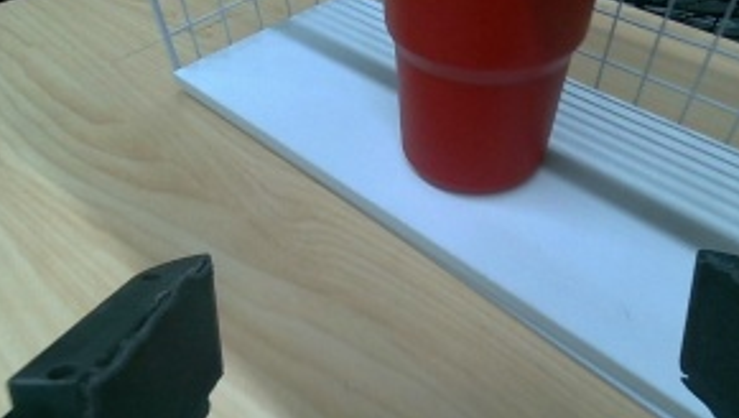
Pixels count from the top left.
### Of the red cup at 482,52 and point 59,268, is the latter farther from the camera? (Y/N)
Y.

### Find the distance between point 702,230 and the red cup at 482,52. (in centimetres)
12.8 centimetres.

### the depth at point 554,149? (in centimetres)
28.6 centimetres.

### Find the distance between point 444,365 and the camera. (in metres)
0.217 metres.

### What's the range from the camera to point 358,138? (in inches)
11.9 inches.

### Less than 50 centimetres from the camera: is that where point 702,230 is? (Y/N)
Y.

